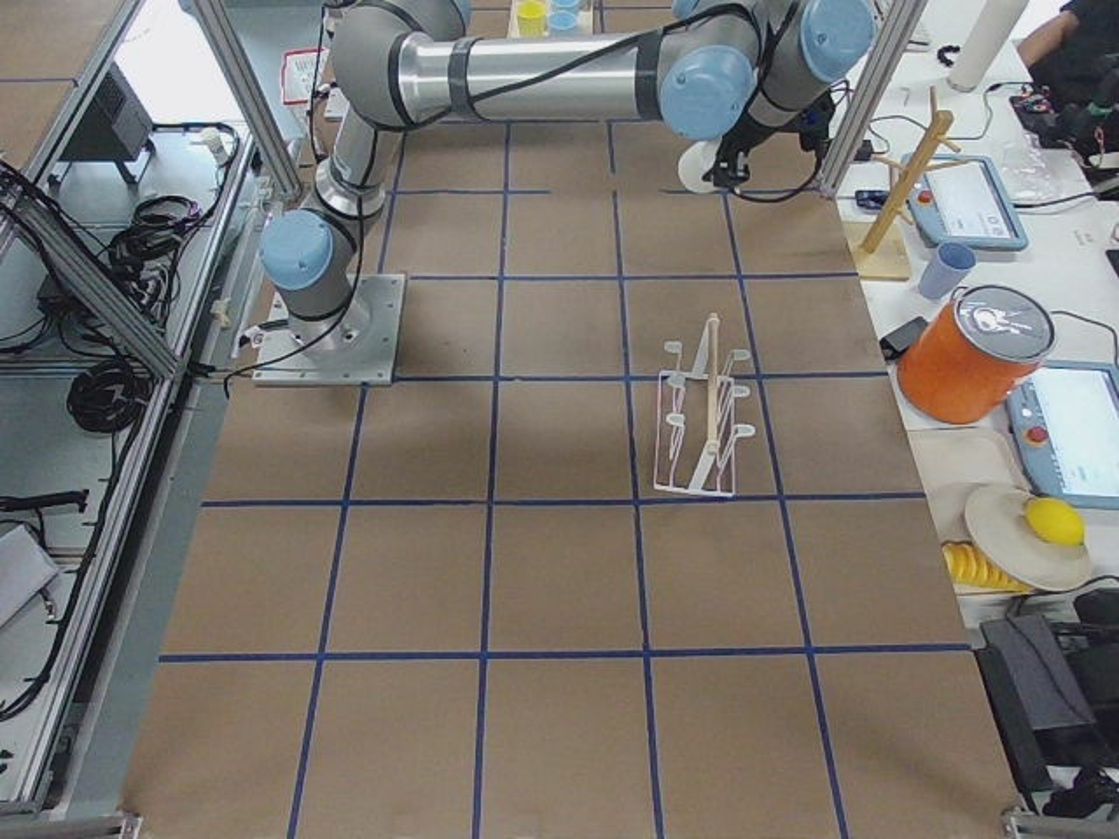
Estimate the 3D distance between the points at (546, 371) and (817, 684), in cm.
66.3
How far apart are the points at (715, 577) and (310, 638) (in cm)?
61.8
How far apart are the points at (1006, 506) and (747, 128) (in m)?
0.81
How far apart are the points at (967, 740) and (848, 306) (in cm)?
75.3
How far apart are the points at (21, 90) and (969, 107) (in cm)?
236.8
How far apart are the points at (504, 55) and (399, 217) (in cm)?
79.5
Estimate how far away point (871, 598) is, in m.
0.98
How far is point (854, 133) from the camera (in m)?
1.27
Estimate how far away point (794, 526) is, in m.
1.04
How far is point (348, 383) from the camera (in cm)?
117.7
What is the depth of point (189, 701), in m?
0.92
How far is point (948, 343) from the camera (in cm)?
109.7
